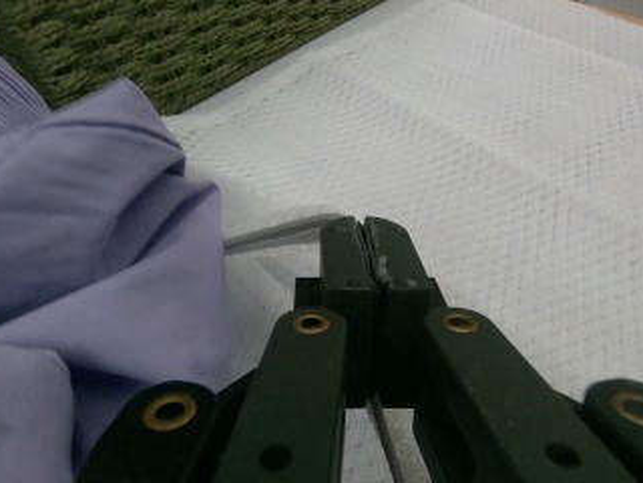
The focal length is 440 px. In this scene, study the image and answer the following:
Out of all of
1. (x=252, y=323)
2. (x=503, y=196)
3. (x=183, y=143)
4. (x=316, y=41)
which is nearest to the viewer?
(x=252, y=323)

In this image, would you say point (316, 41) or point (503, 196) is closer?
point (503, 196)

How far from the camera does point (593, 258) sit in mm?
184

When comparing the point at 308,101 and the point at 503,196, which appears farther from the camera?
the point at 308,101

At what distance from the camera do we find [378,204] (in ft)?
0.698

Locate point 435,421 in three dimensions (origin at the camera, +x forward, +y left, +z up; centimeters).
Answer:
(7.0, -1.9, -2.9)

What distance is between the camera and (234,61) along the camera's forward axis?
11.02 inches

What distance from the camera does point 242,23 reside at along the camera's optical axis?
10.68 inches

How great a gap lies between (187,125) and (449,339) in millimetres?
231

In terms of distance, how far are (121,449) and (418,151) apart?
0.693 feet

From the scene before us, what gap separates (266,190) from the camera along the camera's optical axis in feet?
0.733

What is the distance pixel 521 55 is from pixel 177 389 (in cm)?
31.5

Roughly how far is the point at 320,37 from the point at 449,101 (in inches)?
4.72

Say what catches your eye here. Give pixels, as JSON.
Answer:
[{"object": "purple cloth", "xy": [61, 250]}, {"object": "thin white drawstring", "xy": [276, 236]}]

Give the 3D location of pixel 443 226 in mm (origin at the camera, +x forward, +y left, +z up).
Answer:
(201, -56, 7)

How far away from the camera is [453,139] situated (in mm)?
239

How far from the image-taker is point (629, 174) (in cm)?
21.5

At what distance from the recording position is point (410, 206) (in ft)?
0.691
